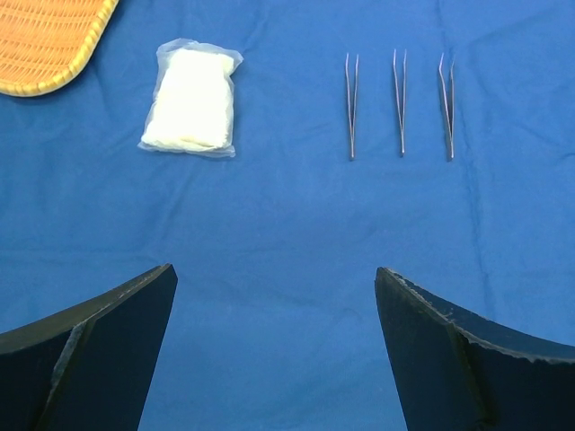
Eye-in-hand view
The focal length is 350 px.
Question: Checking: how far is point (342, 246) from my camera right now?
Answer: That's 32 centimeters.

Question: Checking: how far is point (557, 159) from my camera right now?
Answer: That's 35 centimeters.

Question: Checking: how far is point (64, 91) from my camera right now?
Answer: That's 36 centimeters.

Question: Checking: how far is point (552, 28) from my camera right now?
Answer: That's 39 centimeters.

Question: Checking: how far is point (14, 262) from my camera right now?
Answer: That's 32 centimeters.

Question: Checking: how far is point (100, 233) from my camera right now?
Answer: That's 32 centimeters.

